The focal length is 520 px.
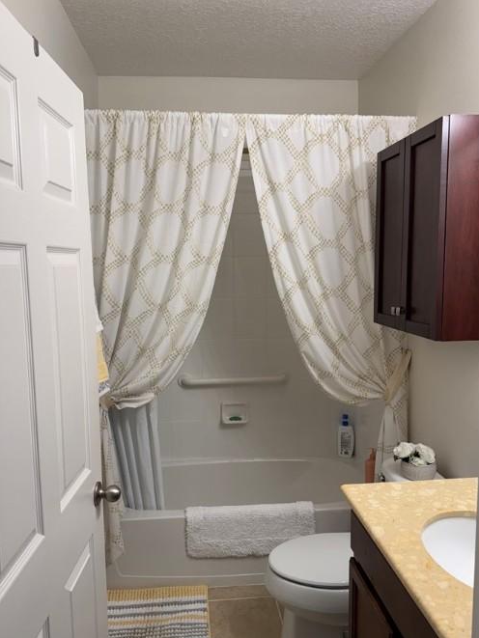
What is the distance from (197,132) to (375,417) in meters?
1.73

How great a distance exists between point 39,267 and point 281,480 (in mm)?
2766

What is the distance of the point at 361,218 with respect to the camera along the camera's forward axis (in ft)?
7.64

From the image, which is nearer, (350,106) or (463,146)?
(463,146)

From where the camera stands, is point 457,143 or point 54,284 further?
point 457,143

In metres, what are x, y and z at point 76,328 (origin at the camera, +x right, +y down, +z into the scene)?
(-0.41, 0.02, 1.31)

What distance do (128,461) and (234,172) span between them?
55.8 inches

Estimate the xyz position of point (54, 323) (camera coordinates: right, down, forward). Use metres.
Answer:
(-0.41, 0.01, 1.15)

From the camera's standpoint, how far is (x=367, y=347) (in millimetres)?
2386

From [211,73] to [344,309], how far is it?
1549 mm

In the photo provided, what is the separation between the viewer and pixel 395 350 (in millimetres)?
2412

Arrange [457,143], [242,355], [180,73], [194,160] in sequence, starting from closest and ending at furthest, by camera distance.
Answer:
[457,143]
[194,160]
[180,73]
[242,355]

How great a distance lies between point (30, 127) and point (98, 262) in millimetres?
1245

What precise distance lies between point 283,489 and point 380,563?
2.22 m

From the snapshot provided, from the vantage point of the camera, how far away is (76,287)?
1.33 m

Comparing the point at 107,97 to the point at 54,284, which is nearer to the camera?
the point at 54,284

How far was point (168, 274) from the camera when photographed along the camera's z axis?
225 centimetres

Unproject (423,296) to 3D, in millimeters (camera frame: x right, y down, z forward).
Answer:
(642, -78, 1823)

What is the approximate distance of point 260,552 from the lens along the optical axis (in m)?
2.50

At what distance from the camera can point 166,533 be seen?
8.01 ft

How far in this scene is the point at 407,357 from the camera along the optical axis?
2381mm

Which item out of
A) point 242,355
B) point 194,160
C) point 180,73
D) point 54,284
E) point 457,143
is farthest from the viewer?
point 242,355

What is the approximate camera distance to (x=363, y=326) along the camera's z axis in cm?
237
